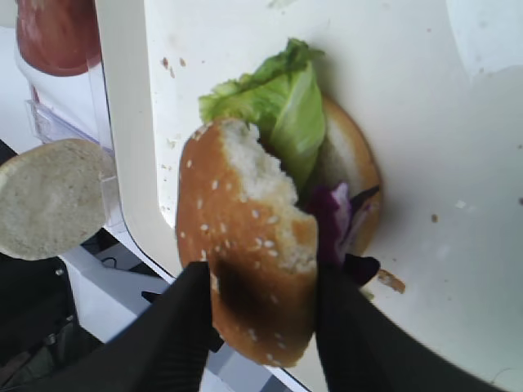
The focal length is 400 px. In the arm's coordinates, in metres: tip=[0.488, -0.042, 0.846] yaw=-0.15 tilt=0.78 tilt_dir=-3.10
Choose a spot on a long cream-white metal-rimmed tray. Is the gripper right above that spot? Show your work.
Long cream-white metal-rimmed tray: at (427, 77)
Where the gripper would land: (263, 294)
Offset right in the image ≈ 0.007 m
Offset up in the image ≈ 0.054 m
Image right, in the arm's axes = (cos(yaw), sin(yaw)) = (cos(-0.15), sin(-0.15)) = (0.989, -0.149)
Image up, in the arm's axes = (-sin(yaw), cos(yaw)) = (0.149, 0.989)
Move = offset right * image right + offset up * image up = 0.007 * (0.989, -0.149) + 0.054 * (0.149, 0.989) = (0.015, 0.052) m
Target = tip + move = (0.488, -0.042) + (0.015, 0.052) = (0.503, 0.010) m
Distance to move = sqrt(0.015^2 + 0.052^2) = 0.054 m
Lined up (within 0.02 m)? 0.054 >= 0.02, so no
